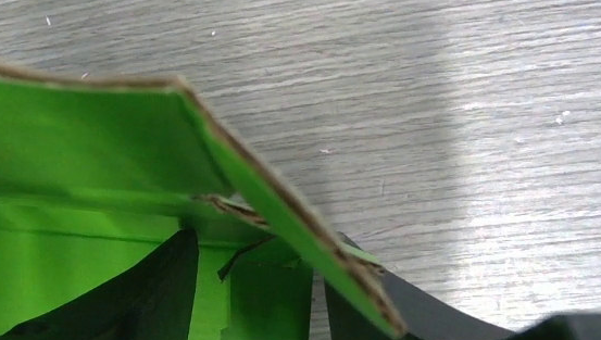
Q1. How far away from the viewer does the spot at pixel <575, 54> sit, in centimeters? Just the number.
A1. 15.0

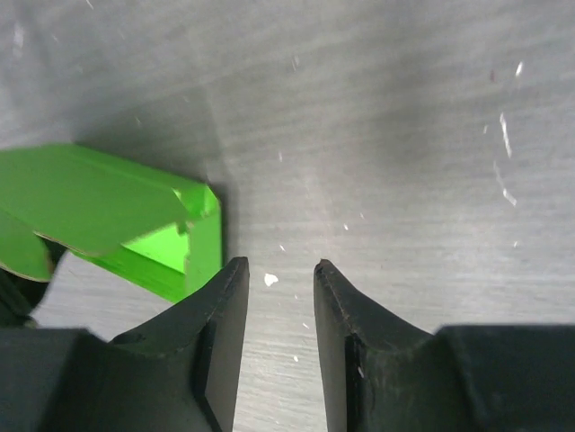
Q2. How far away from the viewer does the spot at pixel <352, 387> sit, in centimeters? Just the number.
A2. 6.3

